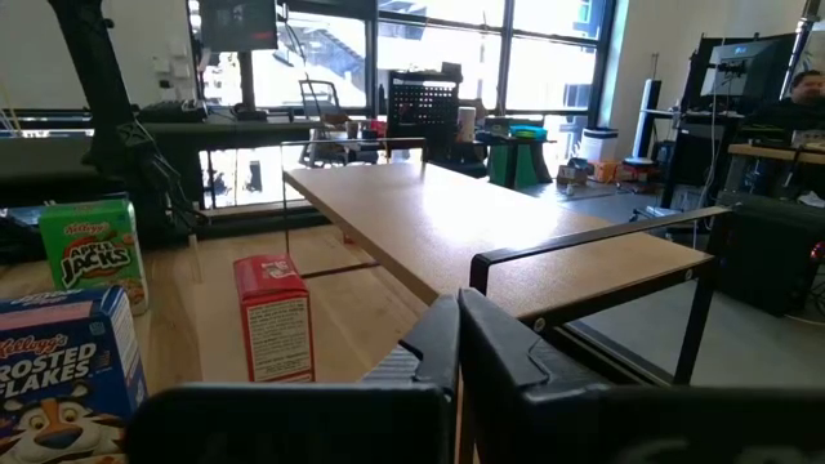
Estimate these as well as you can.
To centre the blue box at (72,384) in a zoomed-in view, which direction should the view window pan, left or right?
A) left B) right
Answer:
A
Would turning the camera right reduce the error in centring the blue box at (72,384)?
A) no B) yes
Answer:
A
